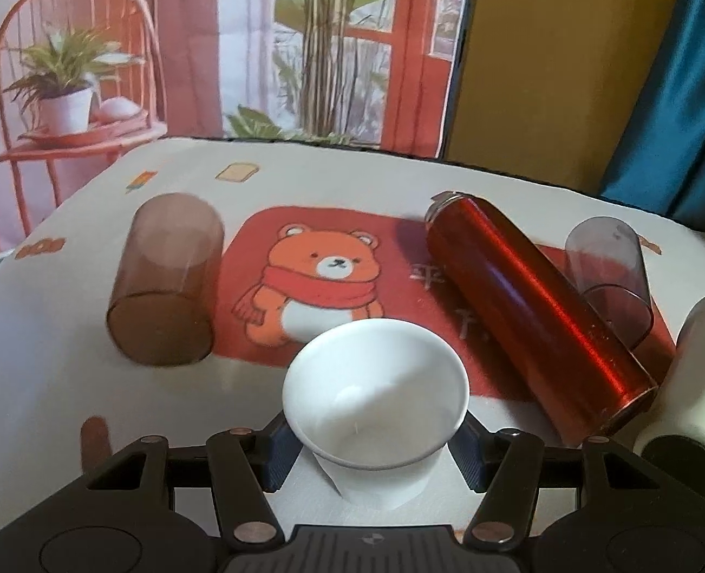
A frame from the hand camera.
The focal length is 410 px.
Prompt: When you look at this picture and think about how far things are from the camera, which would you say is nearer, pixel (67, 159) or pixel (656, 235)?
Response: pixel (656, 235)

Prompt: Please verify whether the lens is less than 13 inches from pixel (437, 161).
Response: No

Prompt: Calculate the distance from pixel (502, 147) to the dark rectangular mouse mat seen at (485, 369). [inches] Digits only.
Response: No dark rectangular mouse mat in view

Prompt: From the camera's point of view, how much farther is pixel (500, 88) than the red metal bottle seen at (533, 313)? [inches] Digits only.
Response: 13.0

Prompt: Which is nearer to us in this shot, pixel (259, 92) or the small white porcelain cup?
Response: small white porcelain cup

Prompt: Locate the brown translucent cup and estimate the distance from the camera (inches).
Response: (168, 281), 7.8 inches

